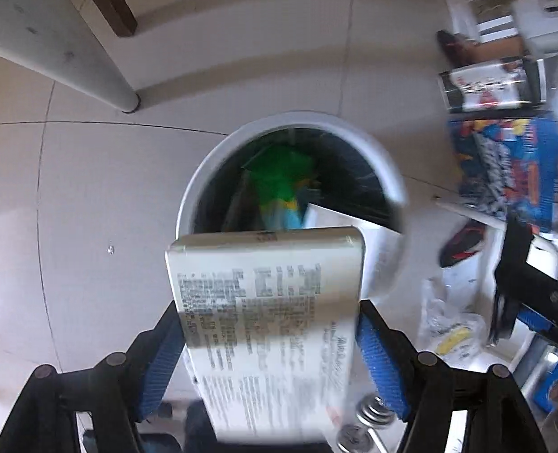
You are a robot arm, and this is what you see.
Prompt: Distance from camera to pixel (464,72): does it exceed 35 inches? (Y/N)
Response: N.

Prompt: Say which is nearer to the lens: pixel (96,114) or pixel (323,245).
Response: pixel (323,245)

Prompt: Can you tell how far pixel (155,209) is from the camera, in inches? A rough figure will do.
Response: 19

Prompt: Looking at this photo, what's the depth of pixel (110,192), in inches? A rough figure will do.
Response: 17

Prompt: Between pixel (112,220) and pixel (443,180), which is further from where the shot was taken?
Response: pixel (443,180)

